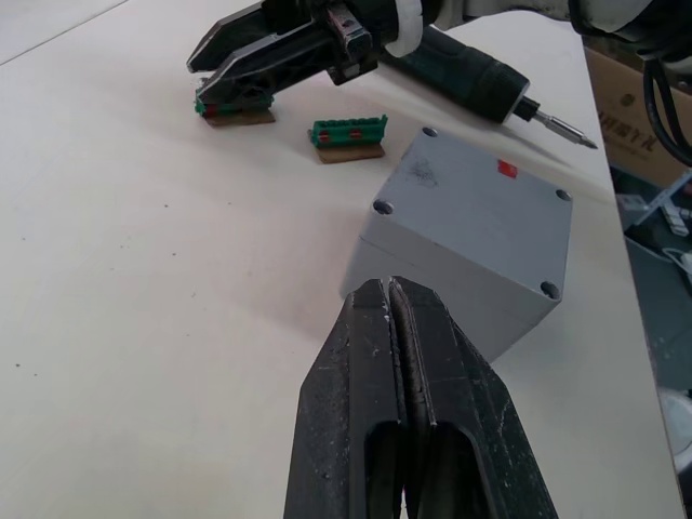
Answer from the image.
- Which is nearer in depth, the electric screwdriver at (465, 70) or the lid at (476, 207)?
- the lid
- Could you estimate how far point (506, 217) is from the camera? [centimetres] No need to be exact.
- 17 centimetres
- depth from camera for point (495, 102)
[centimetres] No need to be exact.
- 32 centimetres
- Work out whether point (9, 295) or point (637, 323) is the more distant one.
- point (637, 323)
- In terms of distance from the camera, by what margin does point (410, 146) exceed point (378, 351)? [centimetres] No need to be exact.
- 12 centimetres
